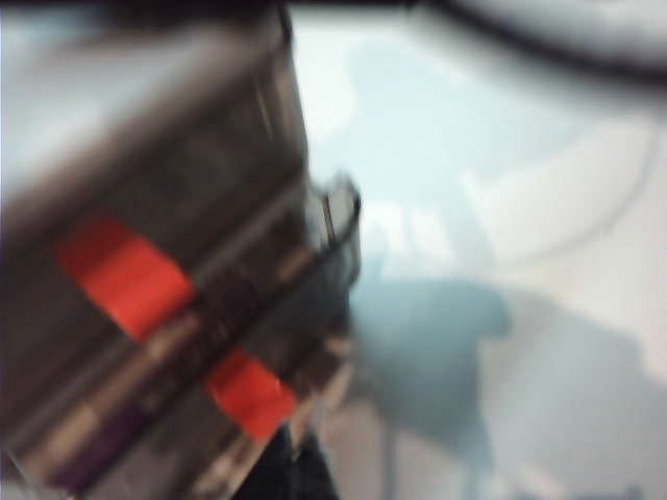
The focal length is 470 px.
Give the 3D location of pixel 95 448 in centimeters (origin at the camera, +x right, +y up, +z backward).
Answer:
(-6.8, -5.4, -13.1)

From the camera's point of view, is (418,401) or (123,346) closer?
(123,346)

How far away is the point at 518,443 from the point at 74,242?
175 mm

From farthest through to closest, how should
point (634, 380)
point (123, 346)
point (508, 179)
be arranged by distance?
1. point (508, 179)
2. point (634, 380)
3. point (123, 346)

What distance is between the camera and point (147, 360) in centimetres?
12.6

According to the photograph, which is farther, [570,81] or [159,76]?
[570,81]

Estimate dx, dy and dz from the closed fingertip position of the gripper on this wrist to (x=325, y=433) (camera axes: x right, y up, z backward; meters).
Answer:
(0.002, -0.038, -0.102)

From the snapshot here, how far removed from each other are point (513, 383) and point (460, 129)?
14.8 centimetres

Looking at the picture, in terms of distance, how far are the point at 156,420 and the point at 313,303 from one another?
2.72 inches

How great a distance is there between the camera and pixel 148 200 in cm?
9.4

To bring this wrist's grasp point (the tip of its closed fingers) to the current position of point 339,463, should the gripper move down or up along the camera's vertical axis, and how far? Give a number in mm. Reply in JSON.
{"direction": "down", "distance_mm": 47}

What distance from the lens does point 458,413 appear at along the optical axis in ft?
0.646

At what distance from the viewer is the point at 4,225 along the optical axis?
0.249 ft

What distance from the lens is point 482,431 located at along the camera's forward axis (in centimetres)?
19.3

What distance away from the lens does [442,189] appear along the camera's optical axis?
256 mm

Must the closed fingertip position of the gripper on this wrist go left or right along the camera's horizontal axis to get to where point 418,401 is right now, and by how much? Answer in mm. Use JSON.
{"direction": "right", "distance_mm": 41}

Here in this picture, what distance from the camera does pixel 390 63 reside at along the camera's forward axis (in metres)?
0.310

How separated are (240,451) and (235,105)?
0.153m

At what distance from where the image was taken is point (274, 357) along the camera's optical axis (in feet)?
0.607

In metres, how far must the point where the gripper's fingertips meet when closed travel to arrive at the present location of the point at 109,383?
0.055

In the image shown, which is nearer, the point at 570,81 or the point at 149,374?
the point at 149,374

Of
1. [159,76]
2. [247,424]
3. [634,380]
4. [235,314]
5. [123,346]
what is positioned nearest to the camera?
[159,76]

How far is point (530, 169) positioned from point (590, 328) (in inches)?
3.63

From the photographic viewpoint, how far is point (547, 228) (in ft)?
0.781

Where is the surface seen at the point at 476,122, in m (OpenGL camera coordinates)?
(0.079, 0.076, -0.278)

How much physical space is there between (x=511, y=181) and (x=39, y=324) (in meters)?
0.226

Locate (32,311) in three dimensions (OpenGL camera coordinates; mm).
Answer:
(-59, -12, -90)
